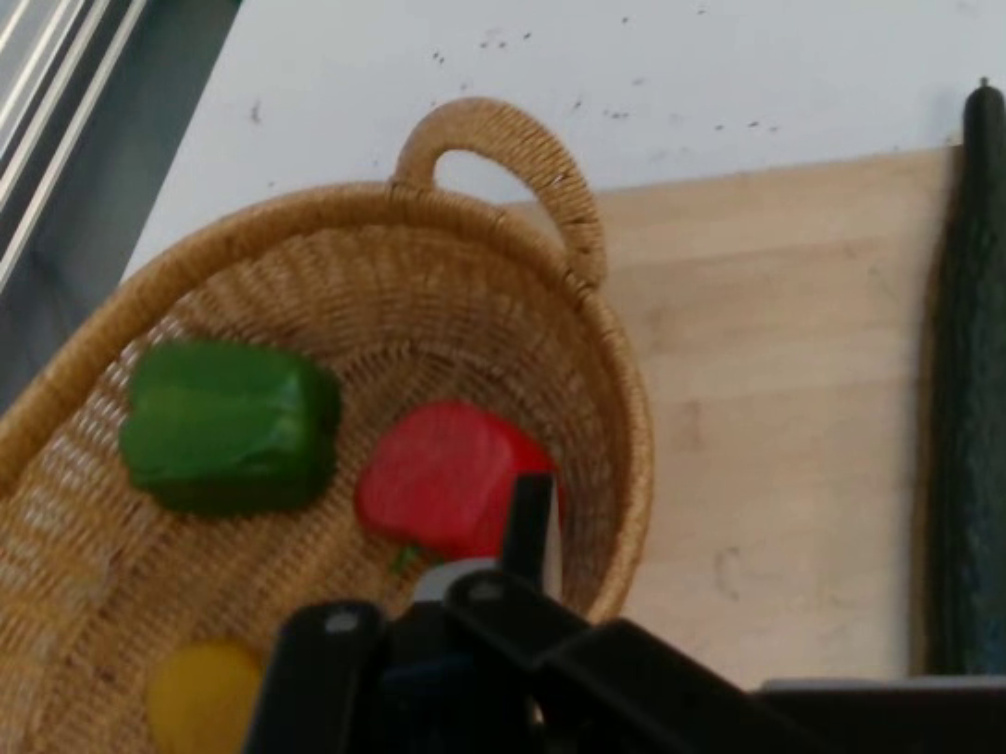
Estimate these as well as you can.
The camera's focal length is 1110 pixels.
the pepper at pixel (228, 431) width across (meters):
0.082
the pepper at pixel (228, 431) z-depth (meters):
0.458
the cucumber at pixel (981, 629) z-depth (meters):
0.405
